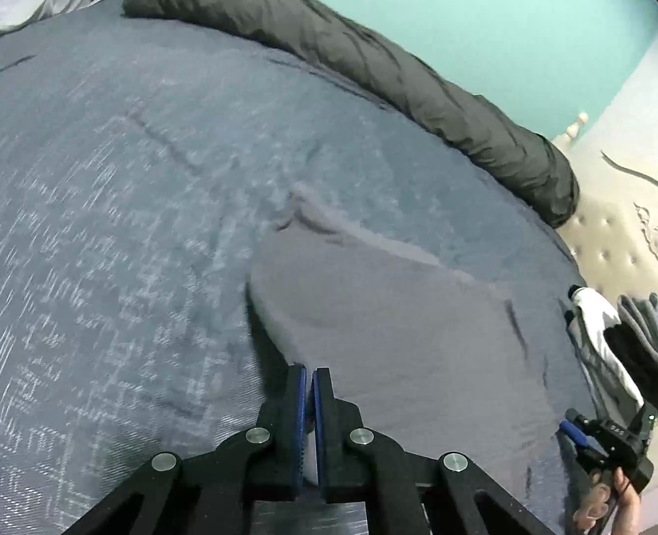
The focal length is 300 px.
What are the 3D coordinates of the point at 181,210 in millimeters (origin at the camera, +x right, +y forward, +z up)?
(-103, 193, 42)

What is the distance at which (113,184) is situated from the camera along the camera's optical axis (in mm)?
172

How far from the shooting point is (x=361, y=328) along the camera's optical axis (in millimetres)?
195

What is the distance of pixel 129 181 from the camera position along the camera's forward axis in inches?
7.15

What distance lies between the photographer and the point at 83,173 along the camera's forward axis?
0.534ft

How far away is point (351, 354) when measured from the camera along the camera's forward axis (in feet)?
0.591

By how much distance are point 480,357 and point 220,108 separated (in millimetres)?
386

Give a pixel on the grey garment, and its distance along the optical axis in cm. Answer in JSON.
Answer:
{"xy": [385, 313], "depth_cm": 21.3}

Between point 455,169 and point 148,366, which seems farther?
point 455,169

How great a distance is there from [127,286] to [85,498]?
117 millimetres

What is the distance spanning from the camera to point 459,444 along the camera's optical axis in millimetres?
194

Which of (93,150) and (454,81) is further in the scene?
(454,81)

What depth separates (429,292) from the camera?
0.252 meters

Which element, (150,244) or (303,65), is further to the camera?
(303,65)

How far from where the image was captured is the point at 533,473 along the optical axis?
0.218 m

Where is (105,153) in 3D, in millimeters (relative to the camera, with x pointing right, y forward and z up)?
(-178, 184, 98)

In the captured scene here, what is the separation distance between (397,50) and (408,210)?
2.422 ft

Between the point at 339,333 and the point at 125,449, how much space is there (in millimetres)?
139
